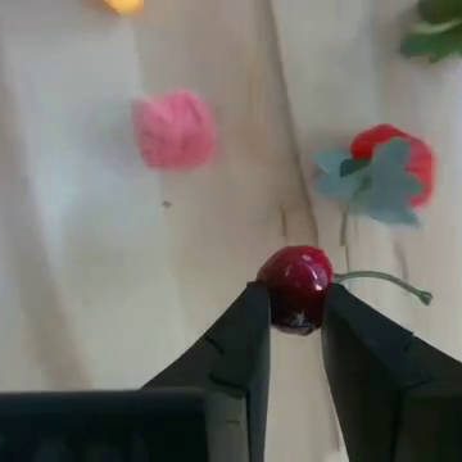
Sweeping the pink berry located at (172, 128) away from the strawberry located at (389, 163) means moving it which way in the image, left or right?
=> left
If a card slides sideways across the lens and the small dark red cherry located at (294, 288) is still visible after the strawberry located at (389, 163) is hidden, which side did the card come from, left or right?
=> right
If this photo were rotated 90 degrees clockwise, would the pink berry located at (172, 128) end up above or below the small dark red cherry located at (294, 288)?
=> above
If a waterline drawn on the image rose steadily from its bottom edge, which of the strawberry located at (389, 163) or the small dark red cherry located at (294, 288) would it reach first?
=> the small dark red cherry
